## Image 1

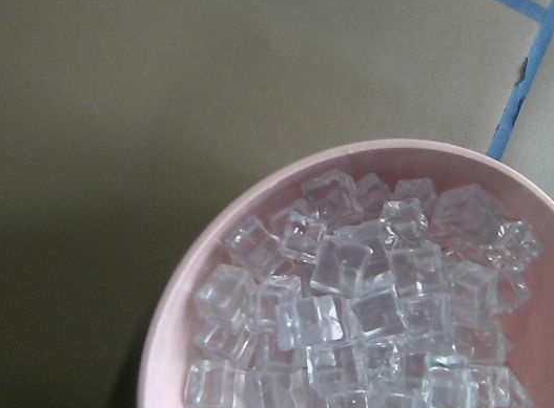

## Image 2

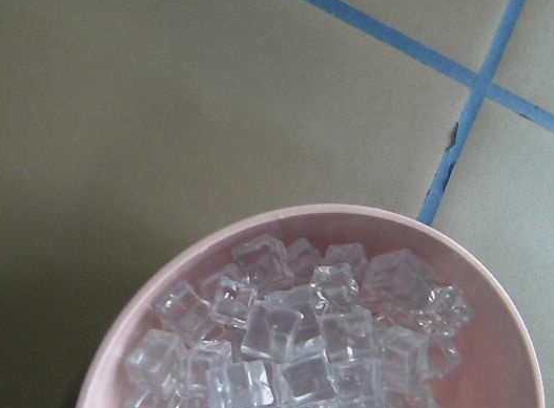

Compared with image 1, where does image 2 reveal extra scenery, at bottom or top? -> top
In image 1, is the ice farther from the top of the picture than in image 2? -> no
